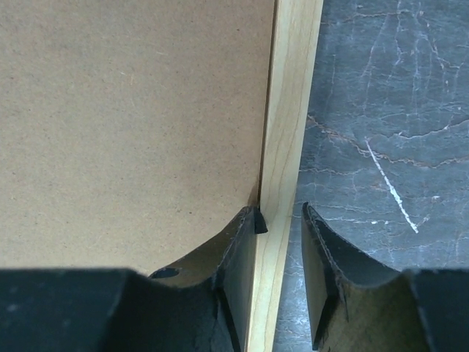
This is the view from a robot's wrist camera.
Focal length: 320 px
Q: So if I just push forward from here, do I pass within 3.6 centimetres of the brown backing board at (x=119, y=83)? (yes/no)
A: No
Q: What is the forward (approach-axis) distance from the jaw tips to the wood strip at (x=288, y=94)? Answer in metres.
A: About 0.026 metres.
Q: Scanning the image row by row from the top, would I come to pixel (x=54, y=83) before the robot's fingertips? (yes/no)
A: Yes.
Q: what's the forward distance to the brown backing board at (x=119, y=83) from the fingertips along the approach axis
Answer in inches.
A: Close to 1.0 inches.
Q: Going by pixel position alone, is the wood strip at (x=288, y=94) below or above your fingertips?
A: The wood strip at (x=288, y=94) appears above the fingertips in the photo.
